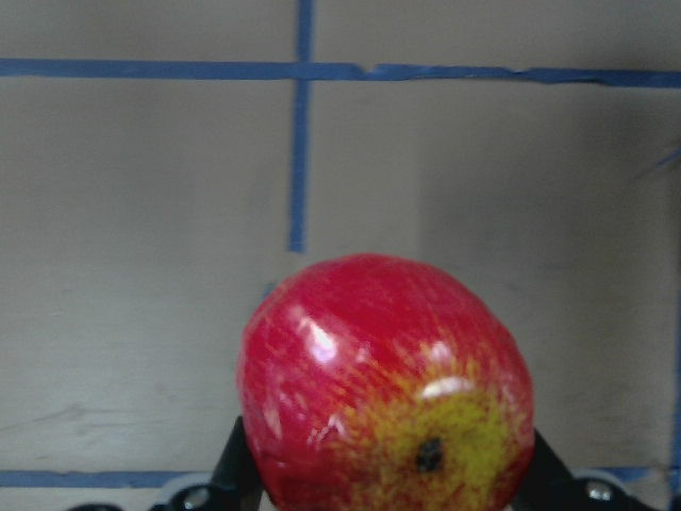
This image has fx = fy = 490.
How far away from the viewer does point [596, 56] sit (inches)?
11.4 in
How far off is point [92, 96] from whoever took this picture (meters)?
0.282 m
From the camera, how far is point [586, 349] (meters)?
0.298 m
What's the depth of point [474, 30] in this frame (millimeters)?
287 mm
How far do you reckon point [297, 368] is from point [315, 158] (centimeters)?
19.0 cm
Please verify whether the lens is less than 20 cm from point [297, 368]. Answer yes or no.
yes
